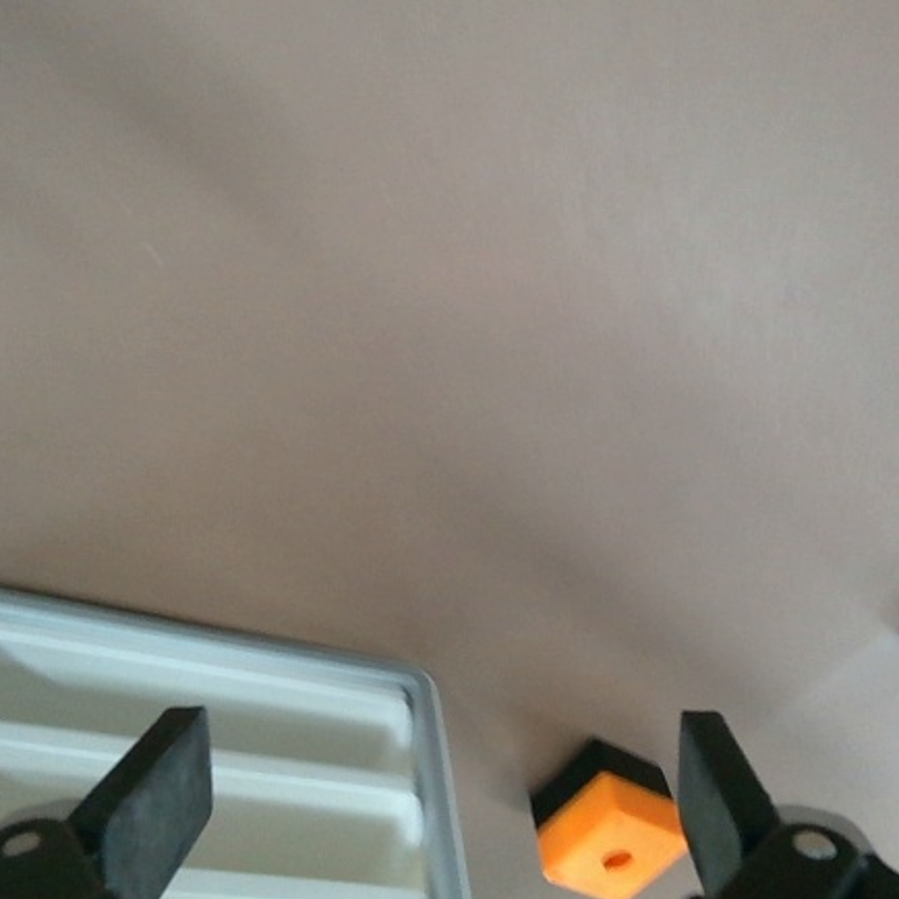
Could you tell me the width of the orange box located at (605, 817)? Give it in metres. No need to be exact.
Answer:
0.11 m
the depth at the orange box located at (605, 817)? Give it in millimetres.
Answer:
525 mm
